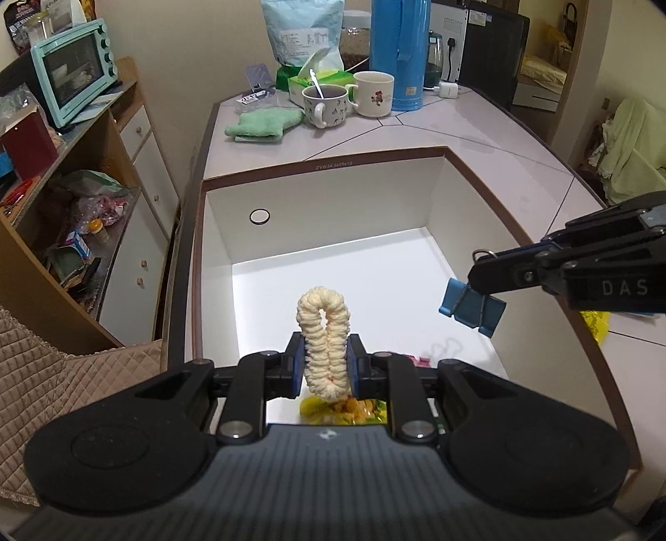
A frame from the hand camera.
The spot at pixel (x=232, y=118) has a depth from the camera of 60.2 centimeters.
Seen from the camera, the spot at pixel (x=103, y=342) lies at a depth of 67.2 centimeters.
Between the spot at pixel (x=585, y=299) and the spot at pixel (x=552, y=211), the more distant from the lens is the spot at pixel (x=552, y=211).
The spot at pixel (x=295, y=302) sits 30.9 centimeters from the camera.
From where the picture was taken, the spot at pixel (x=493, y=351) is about 26.5 centimeters away.
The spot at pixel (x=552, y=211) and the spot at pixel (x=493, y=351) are 30.6 centimeters apart.
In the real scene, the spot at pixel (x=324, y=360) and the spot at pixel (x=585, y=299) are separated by 12.1 centimeters, point to point.
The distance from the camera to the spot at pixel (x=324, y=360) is 14.1 centimeters.
